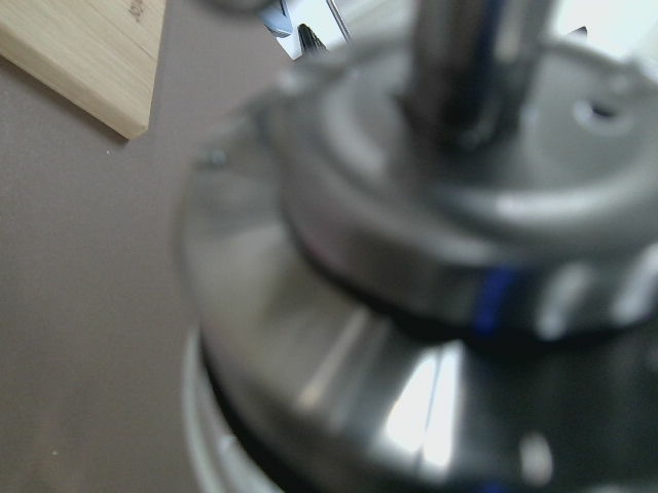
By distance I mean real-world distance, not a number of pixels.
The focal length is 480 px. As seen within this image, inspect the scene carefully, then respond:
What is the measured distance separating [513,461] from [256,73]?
45.7cm

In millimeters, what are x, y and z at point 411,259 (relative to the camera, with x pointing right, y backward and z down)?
(37, -218, 7)

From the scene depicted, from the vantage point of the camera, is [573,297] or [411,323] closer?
[411,323]

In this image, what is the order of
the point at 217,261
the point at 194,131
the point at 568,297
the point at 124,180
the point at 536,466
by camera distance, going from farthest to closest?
the point at 194,131, the point at 124,180, the point at 568,297, the point at 217,261, the point at 536,466

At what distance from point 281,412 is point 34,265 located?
5.84 inches

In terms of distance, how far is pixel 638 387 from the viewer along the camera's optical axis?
0.603 feet

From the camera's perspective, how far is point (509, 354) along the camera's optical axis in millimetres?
188

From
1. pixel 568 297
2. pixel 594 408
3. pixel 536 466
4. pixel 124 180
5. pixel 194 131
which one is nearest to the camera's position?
pixel 536 466

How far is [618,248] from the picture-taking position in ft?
0.818

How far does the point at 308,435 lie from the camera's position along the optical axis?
15.1 centimetres

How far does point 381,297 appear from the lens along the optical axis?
0.210 metres

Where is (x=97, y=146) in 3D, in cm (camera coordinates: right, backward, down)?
(-13.8, -28.1, -5.8)

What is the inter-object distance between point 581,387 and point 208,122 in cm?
32.9

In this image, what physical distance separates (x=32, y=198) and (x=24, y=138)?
3.3 cm

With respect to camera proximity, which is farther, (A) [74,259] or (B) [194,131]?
(B) [194,131]

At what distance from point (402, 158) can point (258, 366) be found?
141mm

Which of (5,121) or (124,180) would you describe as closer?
(5,121)

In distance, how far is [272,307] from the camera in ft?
0.602

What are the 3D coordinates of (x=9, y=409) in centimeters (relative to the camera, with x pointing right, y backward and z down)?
(-13.2, -19.5, 6.8)

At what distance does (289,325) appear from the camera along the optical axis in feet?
0.582

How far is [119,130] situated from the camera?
0.296m

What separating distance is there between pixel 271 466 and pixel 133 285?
151 mm

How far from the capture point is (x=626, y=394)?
17.9 centimetres
